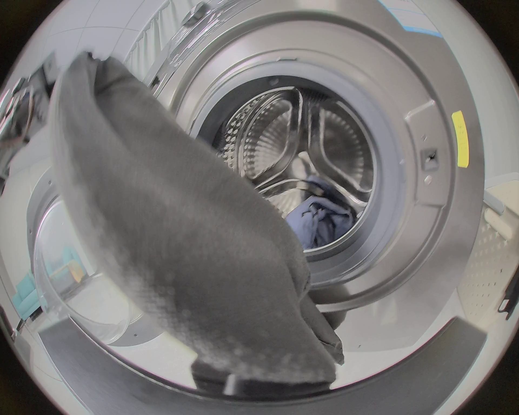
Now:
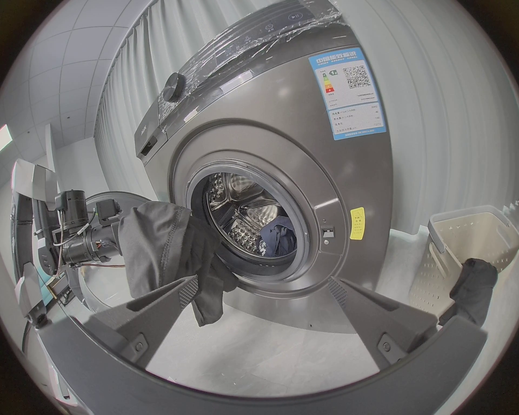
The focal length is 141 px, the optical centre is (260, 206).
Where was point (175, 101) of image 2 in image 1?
[194, 24]
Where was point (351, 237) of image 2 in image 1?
[458, 162]
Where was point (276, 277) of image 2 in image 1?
[332, 272]
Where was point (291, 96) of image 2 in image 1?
out of view
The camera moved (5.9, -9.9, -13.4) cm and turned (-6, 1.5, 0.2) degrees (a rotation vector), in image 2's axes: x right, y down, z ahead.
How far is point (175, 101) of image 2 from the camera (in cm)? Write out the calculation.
Match in image 1: (194, 24)
Lens distortion: too large to triangulate
Depth: about 20.3 cm
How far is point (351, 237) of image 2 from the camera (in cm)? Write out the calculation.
Match in image 1: (458, 162)
Lens distortion: too large to triangulate
Depth: about 19.5 cm
